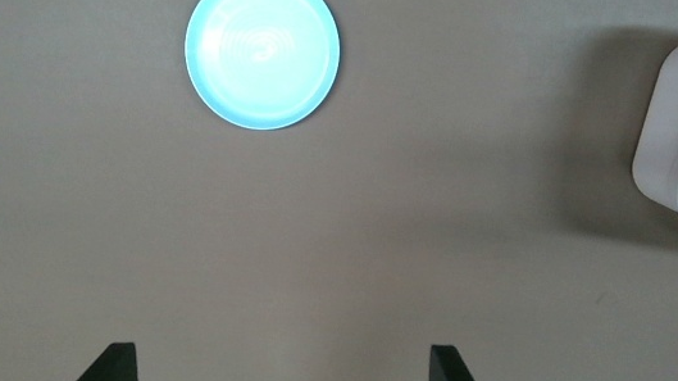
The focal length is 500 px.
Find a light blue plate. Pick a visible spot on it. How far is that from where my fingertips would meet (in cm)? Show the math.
Where the fingertips would meet: at (283, 373), depth ≈ 16.4 cm
Light blue plate: at (263, 35), depth ≈ 59.4 cm
Forward = object depth − fingertip depth = 59.4 − 16.4 = 43.0 cm
Right of the fingertips ≈ -5.0 cm
Down from the fingertips ≈ -24.1 cm
Total distance = √(forward² + right² + down²) = √(43.0² + (-5.0)² + (-24.1)²) = 49.5 cm
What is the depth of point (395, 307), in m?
0.663
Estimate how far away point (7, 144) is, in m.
0.648
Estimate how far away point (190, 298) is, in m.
0.677
